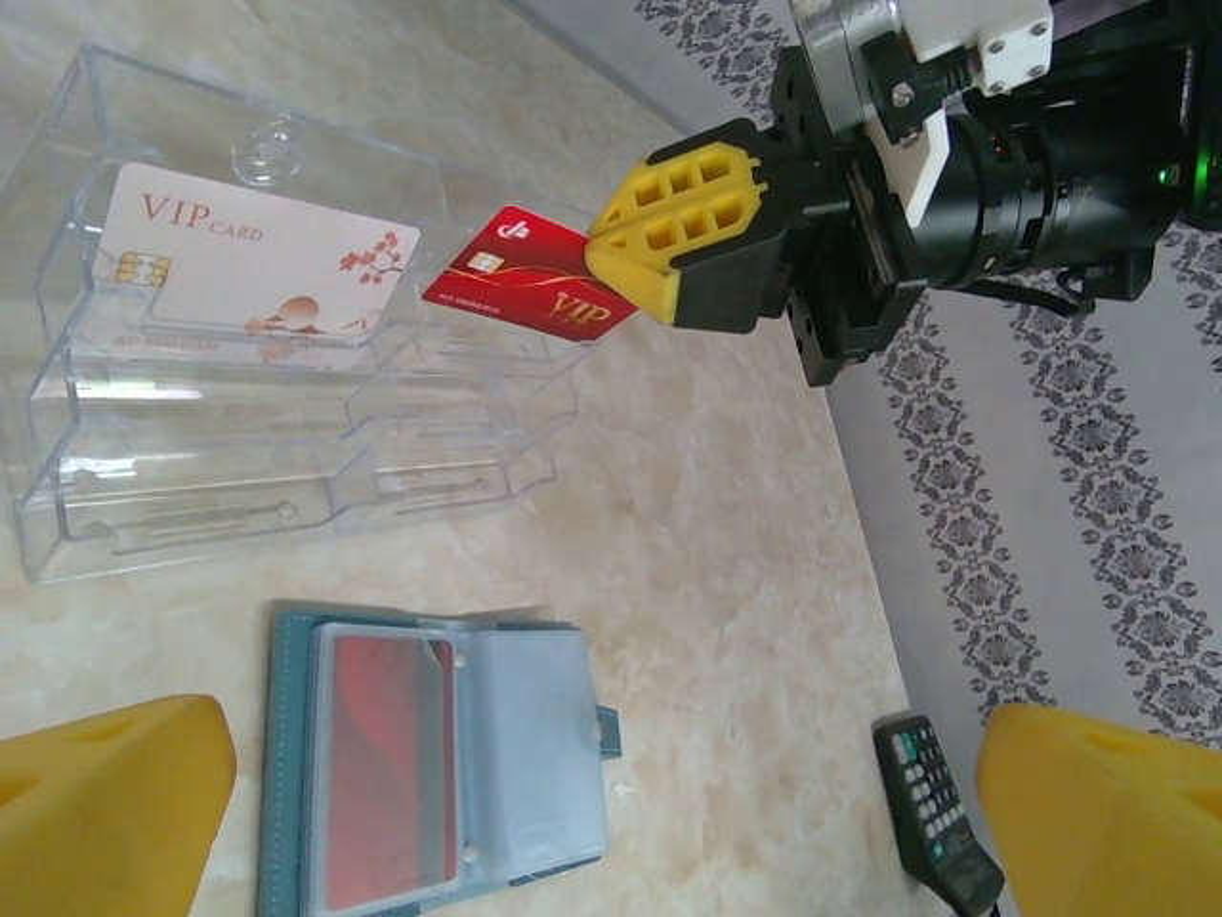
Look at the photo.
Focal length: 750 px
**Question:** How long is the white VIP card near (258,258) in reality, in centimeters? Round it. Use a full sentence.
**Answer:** The real-world length of the white VIP card near (258,258) comes to approximately 8 centimeters.

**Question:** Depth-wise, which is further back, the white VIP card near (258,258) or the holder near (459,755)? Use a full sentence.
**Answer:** Between the holder near (459,755) and the white VIP card near (258,258), the one that lies farther from the camera is the holder.

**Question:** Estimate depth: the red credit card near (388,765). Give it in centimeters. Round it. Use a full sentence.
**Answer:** From where the picture was taken, the red credit card near (388,765) is about 26 centimeters away.

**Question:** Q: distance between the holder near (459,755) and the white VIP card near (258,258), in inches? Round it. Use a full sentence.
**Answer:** The real-world distance between the holder near (459,755) and the white VIP card near (258,258) is approximately 8 inches.

